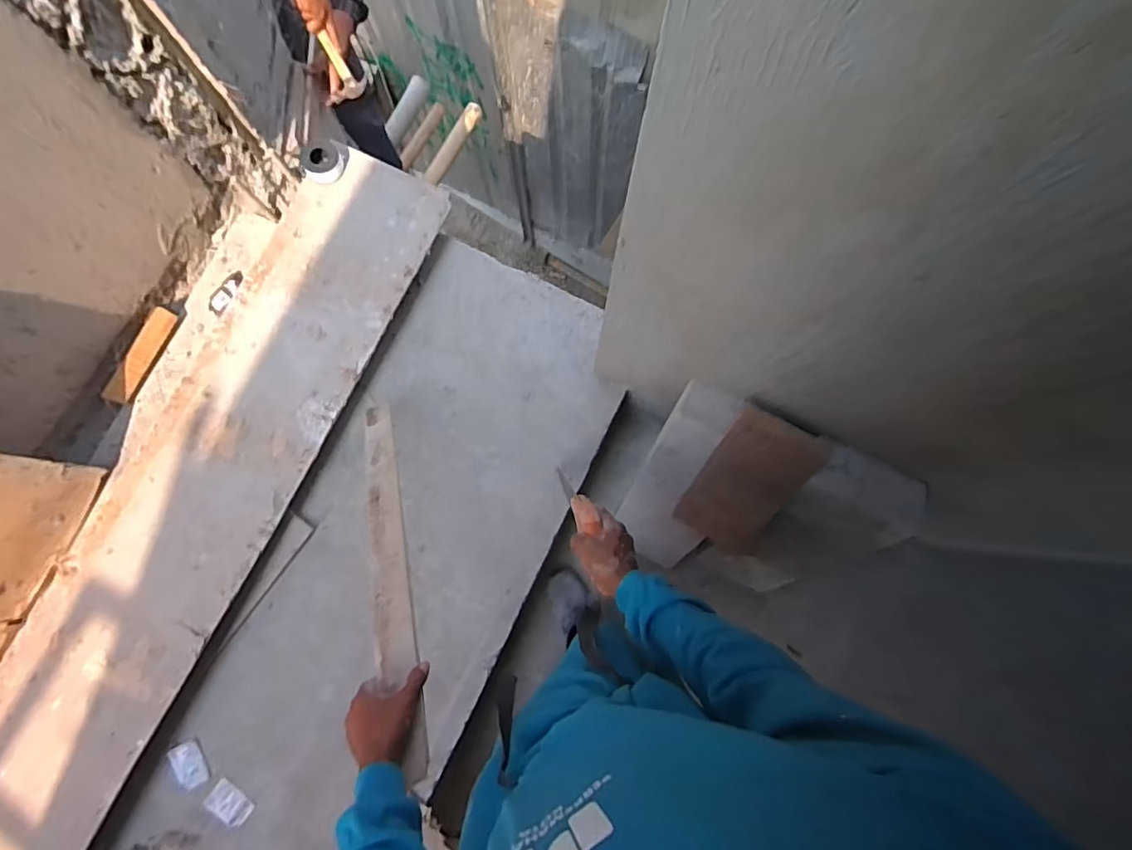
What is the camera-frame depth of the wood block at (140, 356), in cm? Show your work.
Opposite edges: (169, 309), (114, 403)
Real size across the view ≈ 25.1 cm
Size in the image = sqrt((169 - 114)^2 + (403 - 309)^2) = 109 px
Focal length ≈ 510 px
Distance = focal length * real size / size in the image = 510 * 25.1 / 109 = 117.4 cm
